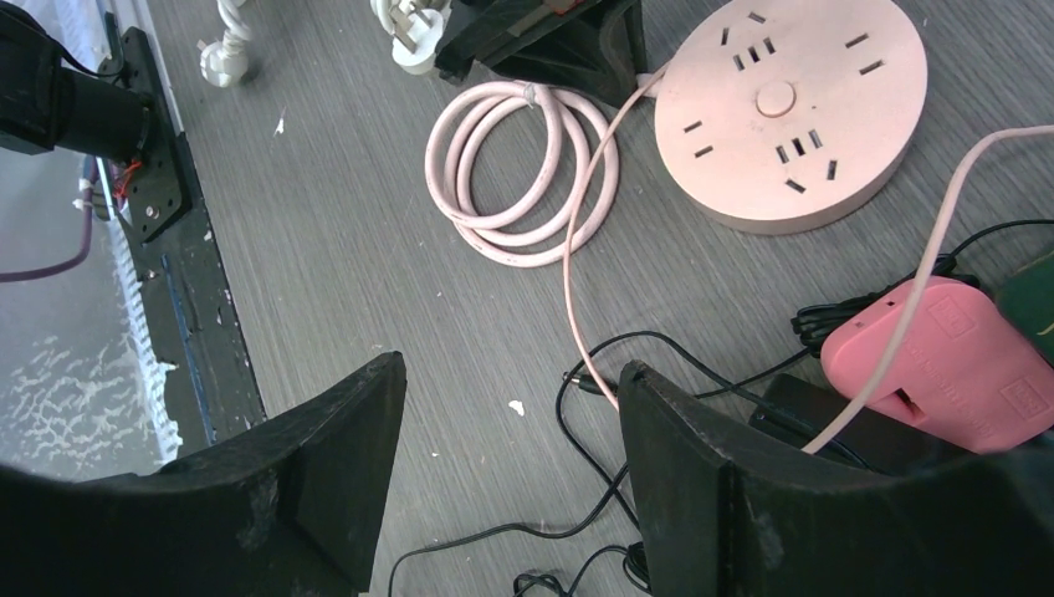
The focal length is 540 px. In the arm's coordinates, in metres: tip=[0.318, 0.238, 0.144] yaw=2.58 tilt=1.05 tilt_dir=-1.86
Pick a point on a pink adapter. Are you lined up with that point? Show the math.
Pink adapter: pixel (967, 384)
Where the gripper would land if lowered vertically: (626, 369)
Offset right in the picture ≈ 0.129 m
Offset up in the picture ≈ -0.005 m
Picture right, in the arm's axes = (cos(yaw), sin(yaw)) = (cos(2.58), sin(2.58)) = (-0.846, 0.533)
Picture up, in the arm's axes = (-sin(yaw), cos(yaw)) = (-0.533, -0.846)
Move = offset right * picture right + offset up * picture up = 0.129 * (-0.846, 0.533) + (-0.005) * (-0.533, -0.846) = (-0.106, 0.073) m
Goal = tip + move = (0.318, 0.238) + (-0.106, 0.073) = (0.212, 0.311) m
Distance to move = sqrt((-0.106)^2 + 0.073^2) = 0.129 m
Lined up (within 0.02 m)? 0.129 >= 0.02, so no
